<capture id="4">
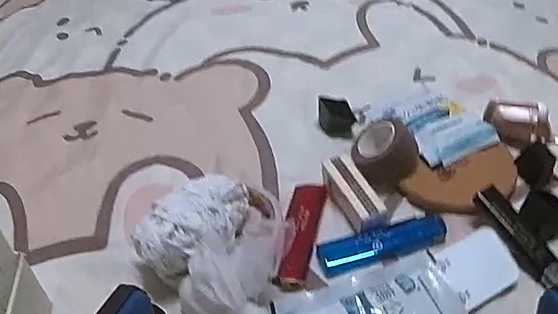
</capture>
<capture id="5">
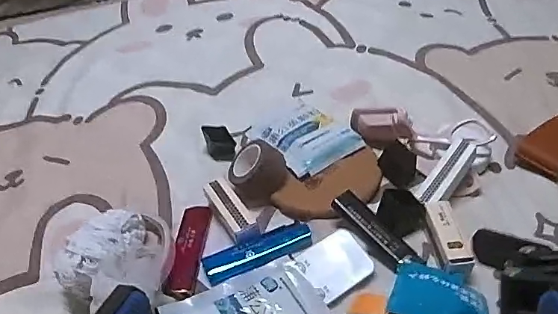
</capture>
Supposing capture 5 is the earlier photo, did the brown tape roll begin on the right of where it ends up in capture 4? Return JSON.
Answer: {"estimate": "no"}
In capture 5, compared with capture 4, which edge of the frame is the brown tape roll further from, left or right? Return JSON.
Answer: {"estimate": "right"}
